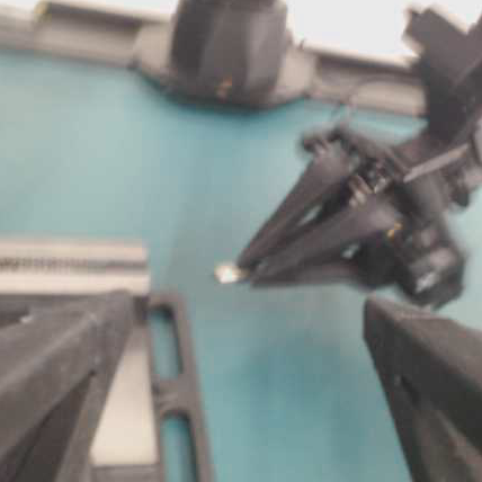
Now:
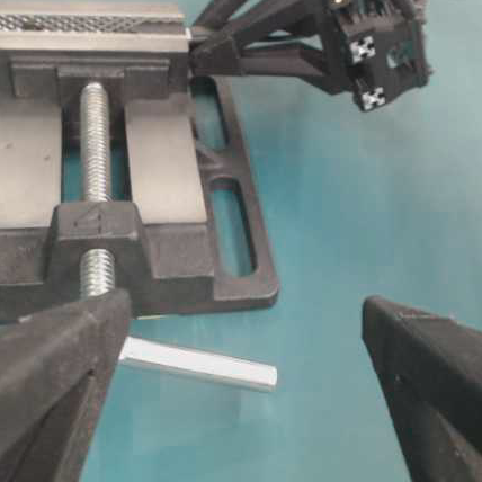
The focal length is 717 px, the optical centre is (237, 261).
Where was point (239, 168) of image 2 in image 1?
[190, 396]
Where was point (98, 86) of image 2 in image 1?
hidden
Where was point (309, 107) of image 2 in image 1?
[257, 335]
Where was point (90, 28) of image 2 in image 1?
[61, 268]
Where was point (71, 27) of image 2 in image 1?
[43, 267]
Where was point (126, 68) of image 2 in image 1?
hidden
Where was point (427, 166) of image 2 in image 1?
[364, 396]
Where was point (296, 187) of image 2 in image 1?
[243, 417]
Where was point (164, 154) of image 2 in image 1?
[121, 391]
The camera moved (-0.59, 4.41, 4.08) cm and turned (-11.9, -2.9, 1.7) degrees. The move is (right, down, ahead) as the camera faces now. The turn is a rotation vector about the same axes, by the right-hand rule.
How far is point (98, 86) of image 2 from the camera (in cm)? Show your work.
Match in image 1: hidden, so can't triangulate
Estimated depth ≈ 37.0 cm
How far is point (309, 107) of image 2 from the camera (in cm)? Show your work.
Match in image 1: (257, 335)
Lens distortion: small
With the camera's turn undone = (257, 335) rotated by (11.9, 2.9, -1.7) degrees = (294, 184)
Shift in y = 184 - 107 = 77 px
Pixels from centre = 184 - 261 = -77 px
Depth = (focal length * move down - pixels from centre * move ahead) / shift = (717 * 4.41 - (-77) * 4.08) / 77 = (3161.97 - (-314.16)) / 77 = 3476.13 / 77 = 45.1 cm
